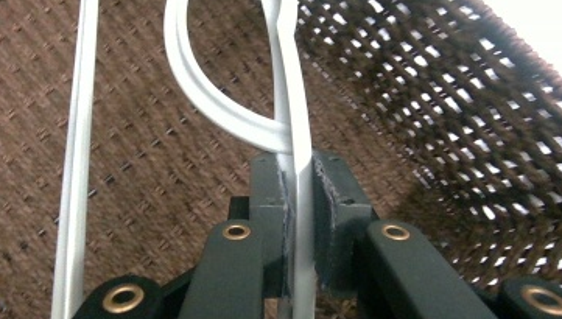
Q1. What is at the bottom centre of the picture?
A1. A dark gripper

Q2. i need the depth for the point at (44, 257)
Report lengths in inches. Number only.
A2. 7.5

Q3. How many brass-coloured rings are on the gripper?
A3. There are four brass-coloured rings.

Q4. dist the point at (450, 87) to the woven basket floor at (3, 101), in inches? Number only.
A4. 10.5

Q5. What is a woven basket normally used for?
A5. Storing or carrying things

